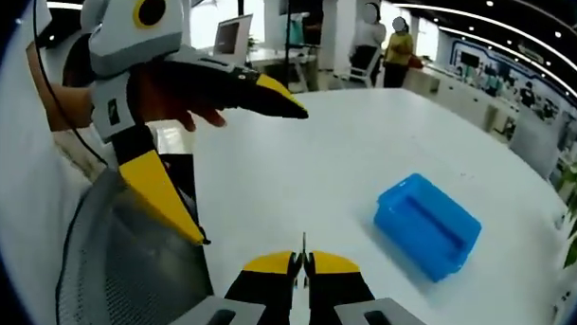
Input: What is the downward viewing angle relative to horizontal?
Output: 37 deg
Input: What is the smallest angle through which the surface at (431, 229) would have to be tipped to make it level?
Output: 2 deg
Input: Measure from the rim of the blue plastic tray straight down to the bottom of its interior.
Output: 5 centimetres
